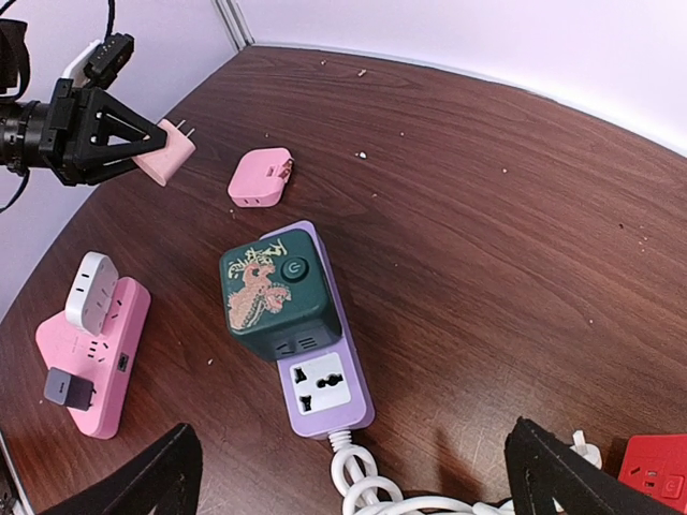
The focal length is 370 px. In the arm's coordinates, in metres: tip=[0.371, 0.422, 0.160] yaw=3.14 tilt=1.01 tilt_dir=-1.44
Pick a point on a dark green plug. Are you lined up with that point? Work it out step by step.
Dark green plug: at (280, 310)
Going straight down, the gripper lands at: (402, 457)
Gap right in the image ≈ -0.048 m
Gap up in the image ≈ 0.071 m
Image right, in the arm's axes = (cos(yaw), sin(yaw)) = (cos(3.14), sin(3.14)) = (-1.000, 0.002)
Image up, in the arm's axes = (-sin(yaw), cos(yaw)) = (-0.002, -1.000)
Move = gap right × image right + gap up × image up = -0.048 × (-1.000, 0.002) + 0.071 × (-0.002, -1.000) = (0.048, -0.071) m
Target = tip + move = (0.371, 0.422) + (0.048, -0.071) = (0.419, 0.351) m
Distance to move = √(0.048² + (-0.071)²) = 0.086 m
Lined up (within 0.02 m)? 0.086 ≥ 0.02, so no
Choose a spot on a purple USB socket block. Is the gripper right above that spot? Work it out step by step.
Purple USB socket block: at (354, 410)
Going straight down, the gripper lands at: (402, 457)
Gap right in the image ≈ -0.024 m
Gap up in the image ≈ 0.030 m
Image right, in the arm's axes = (cos(yaw), sin(yaw)) = (cos(3.14), sin(3.14)) = (-1.000, 0.002)
Image up, in the arm's axes = (-sin(yaw), cos(yaw)) = (-0.002, -1.000)
Move = gap right × image right + gap up × image up = -0.024 × (-1.000, 0.002) + 0.030 × (-0.002, -1.000) = (0.024, -0.030) m
Target = tip + move = (0.371, 0.422) + (0.024, -0.030) = (0.395, 0.392) m
Distance to move = √(0.024² + (-0.030)²) = 0.038 m
Lined up (within 0.02 m)? 0.038 ≥ 0.02, so no
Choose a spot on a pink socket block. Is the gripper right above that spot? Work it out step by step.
Pink socket block: at (101, 358)
Going straight down, the gripper lands at: (402, 457)
Gap right in the image ≈ -0.247 m
Gap up in the image ≈ 0.064 m
Image right, in the arm's axes = (cos(yaw), sin(yaw)) = (cos(3.14), sin(3.14)) = (-1.000, 0.002)
Image up, in the arm's axes = (-sin(yaw), cos(yaw)) = (-0.002, -1.000)
Move = gap right × image right + gap up × image up = -0.247 × (-1.000, 0.002) + 0.064 × (-0.002, -1.000) = (0.247, -0.064) m
Target = tip + move = (0.371, 0.422) + (0.247, -0.064) = (0.618, 0.358) m
Distance to move = √(0.247² + (-0.064)²) = 0.255 m
Lined up (within 0.02 m)? 0.255 ≥ 0.02, so no
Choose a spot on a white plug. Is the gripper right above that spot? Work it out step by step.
White plug: at (89, 299)
Going straight down, the gripper lands at: (402, 457)
Gap right in the image ≈ -0.226 m
Gap up in the image ≈ 0.099 m
Image right, in the arm's axes = (cos(yaw), sin(yaw)) = (cos(3.14), sin(3.14)) = (-1.000, 0.002)
Image up, in the arm's axes = (-sin(yaw), cos(yaw)) = (-0.002, -1.000)
Move = gap right × image right + gap up × image up = -0.226 × (-1.000, 0.002) + 0.099 × (-0.002, -1.000) = (0.226, -0.099) m
Target = tip + move = (0.371, 0.422) + (0.226, -0.099) = (0.597, 0.323) m
Distance to move = √(0.226² + (-0.099)²) = 0.247 m
Lined up (within 0.02 m)? 0.247 ≥ 0.02, so no
